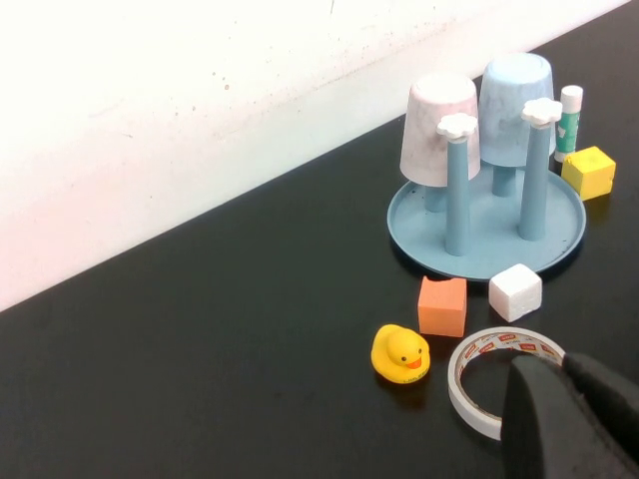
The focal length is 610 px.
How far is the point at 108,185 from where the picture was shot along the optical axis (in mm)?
610

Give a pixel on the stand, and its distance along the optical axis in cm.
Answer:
(499,257), 57.0 cm

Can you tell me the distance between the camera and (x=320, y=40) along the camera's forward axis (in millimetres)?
671

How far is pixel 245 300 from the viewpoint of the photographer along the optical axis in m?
0.57

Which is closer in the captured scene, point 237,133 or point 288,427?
point 288,427

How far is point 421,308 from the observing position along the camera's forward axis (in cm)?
49.9

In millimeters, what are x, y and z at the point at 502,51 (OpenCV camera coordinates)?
(252, -271, 852)

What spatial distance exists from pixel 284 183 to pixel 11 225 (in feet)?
0.95

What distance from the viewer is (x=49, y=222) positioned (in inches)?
23.40

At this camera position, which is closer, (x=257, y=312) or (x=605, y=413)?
(x=605, y=413)

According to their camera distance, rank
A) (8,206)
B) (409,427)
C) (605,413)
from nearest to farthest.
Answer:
(605,413) → (409,427) → (8,206)

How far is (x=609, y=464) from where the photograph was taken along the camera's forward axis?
0.08 m

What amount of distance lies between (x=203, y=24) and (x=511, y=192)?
353mm

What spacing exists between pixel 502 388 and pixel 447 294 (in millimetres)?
85

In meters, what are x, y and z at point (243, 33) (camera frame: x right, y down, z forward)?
(-0.079, -0.213, 0.613)

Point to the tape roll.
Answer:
(499,381)

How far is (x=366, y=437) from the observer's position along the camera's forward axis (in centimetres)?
44.8

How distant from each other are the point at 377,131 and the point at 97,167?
1.141 feet

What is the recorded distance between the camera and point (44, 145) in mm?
556
